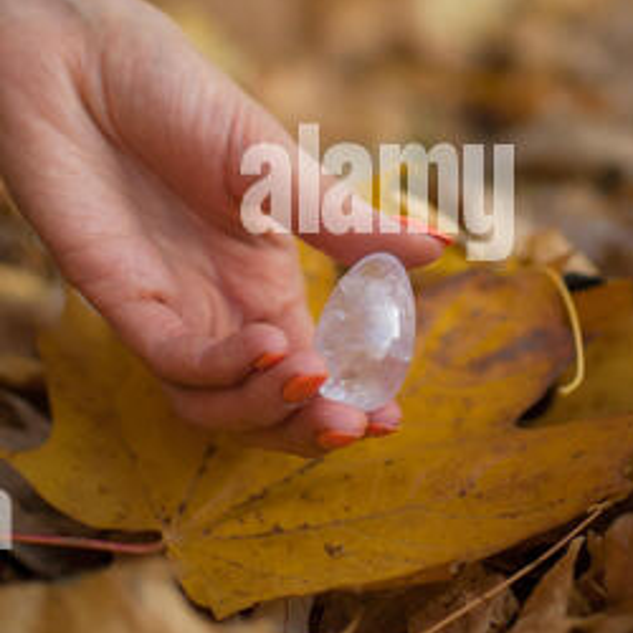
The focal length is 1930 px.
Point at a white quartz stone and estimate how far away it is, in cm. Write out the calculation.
Location: (368, 332)
Edge pixels: (355, 406), (381, 254)
Size in the image = sqrt((381 - 355)**2 + (406 - 254)**2) = 154 px
Actual size ~ 4.1 cm
Depth = focal length * actual size / size in the image = 1930 * 4.1 / 154 = 51.4 cm
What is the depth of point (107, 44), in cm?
57.1
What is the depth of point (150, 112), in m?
0.552
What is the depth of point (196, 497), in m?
0.505
